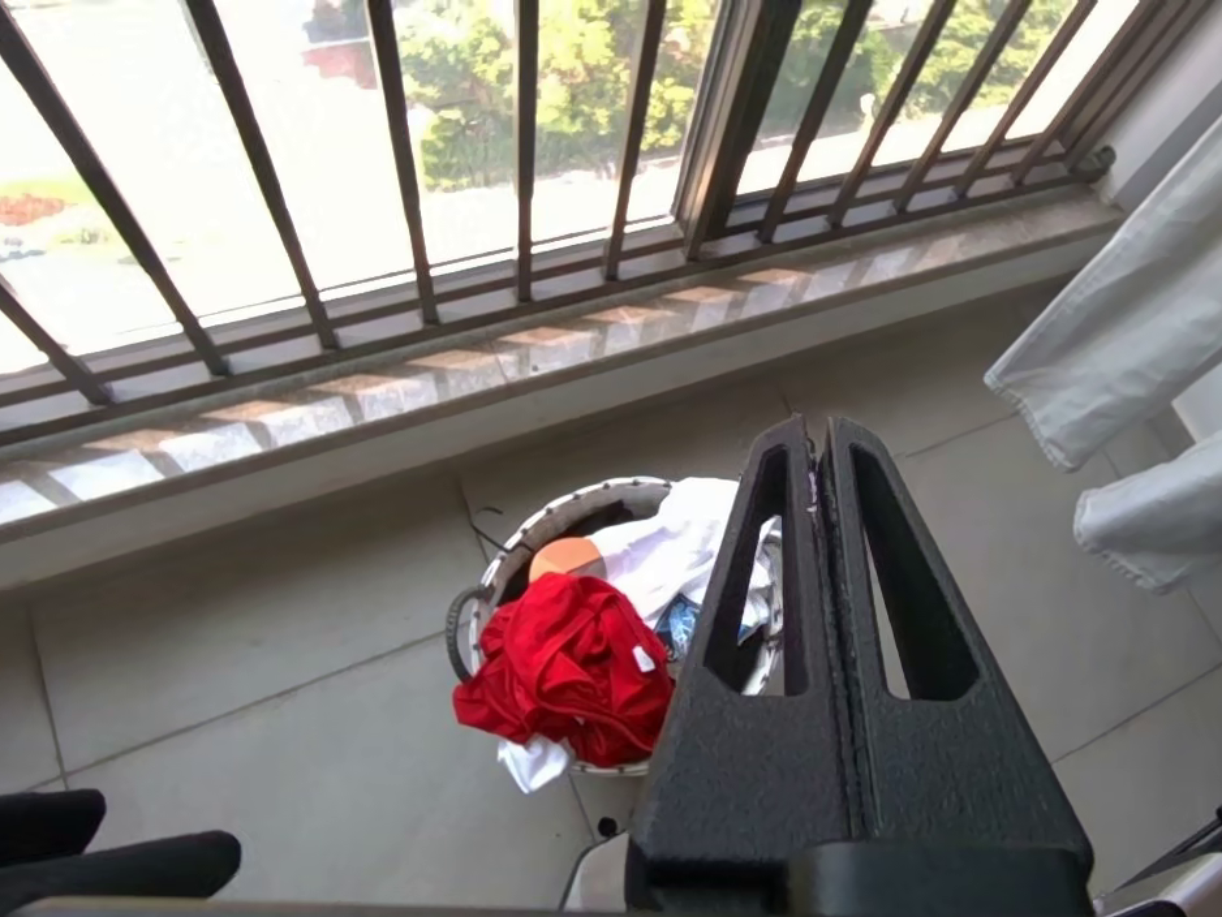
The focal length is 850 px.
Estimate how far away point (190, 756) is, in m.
1.21
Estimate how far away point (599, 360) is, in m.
1.26
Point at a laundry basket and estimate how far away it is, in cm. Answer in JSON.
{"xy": [625, 496], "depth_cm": 113.5}
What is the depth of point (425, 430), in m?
1.23
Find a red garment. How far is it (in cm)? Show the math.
Position in the image: (562, 685)
Endpoints: (548, 736), (600, 580)
Size in pixels = √((600 − 548)² + (736 − 580)²) = 164 px
Actual size ≈ 18.4 cm
Depth = focal length × actual size / size in pixels = 850 × 18.4 / 164 = 95.4 cm
